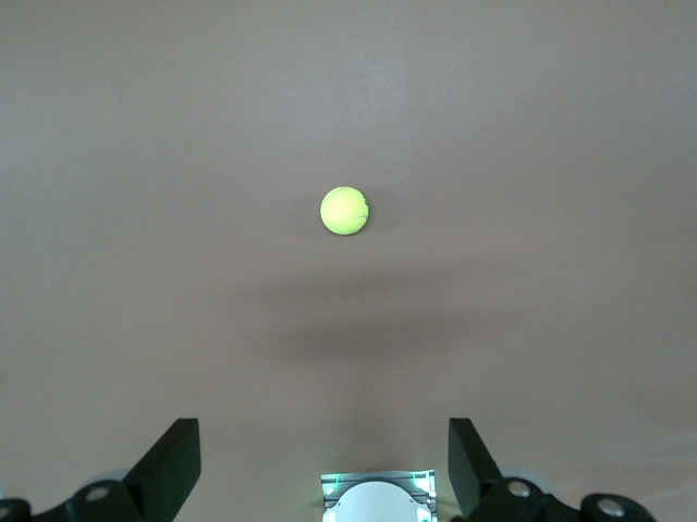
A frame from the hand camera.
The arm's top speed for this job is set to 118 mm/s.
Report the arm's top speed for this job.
The arm's top speed is set to 118 mm/s.
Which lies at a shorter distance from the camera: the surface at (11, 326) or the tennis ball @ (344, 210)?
The tennis ball @ (344, 210).
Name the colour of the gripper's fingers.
Black.
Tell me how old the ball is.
Can't tell from the photo.
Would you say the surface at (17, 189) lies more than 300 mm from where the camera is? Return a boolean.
True
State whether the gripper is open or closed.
Open.
